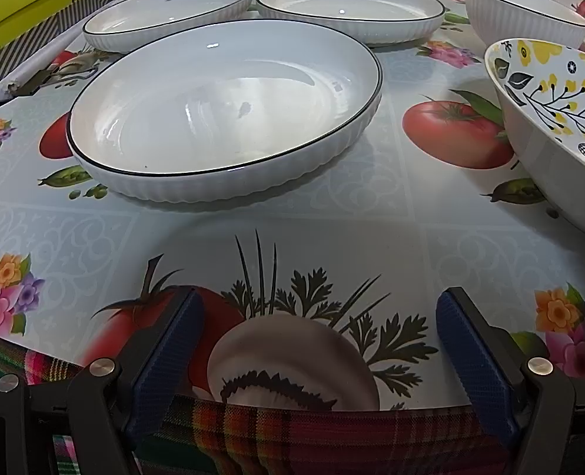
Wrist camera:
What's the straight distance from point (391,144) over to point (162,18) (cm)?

31.2 centimetres

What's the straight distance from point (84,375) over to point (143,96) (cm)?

18.9 centimetres

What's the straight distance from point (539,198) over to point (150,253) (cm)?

18.5 centimetres

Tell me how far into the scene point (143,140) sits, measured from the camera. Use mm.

183 millimetres

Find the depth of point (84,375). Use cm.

7.0 centimetres

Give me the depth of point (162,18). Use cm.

32.6 centimetres

